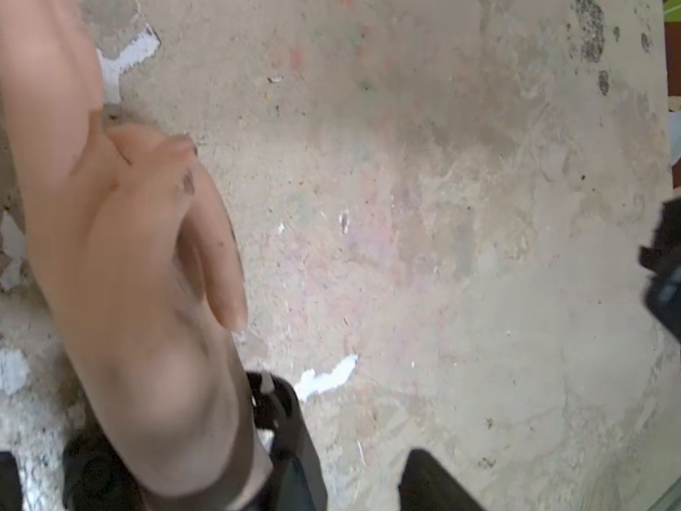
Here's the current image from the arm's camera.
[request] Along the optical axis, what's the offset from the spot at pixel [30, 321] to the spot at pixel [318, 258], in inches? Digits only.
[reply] 3.5
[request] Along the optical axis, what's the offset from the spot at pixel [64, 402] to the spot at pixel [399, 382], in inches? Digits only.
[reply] 4.9
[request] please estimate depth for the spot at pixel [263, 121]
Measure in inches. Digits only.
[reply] 8.1
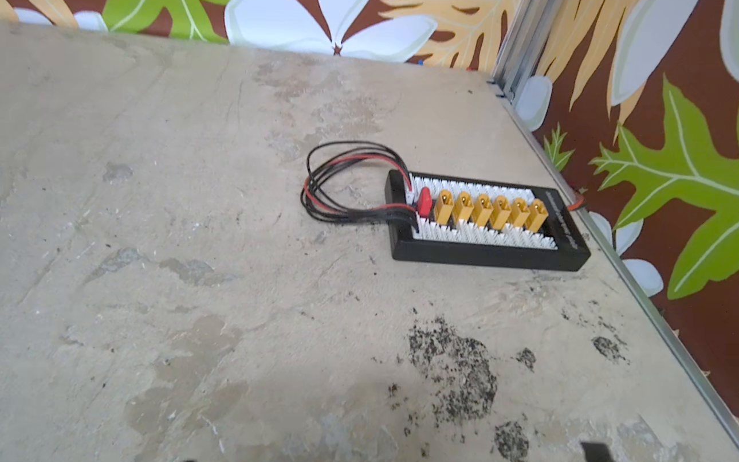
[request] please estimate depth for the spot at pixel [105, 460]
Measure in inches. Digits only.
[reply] 6.1
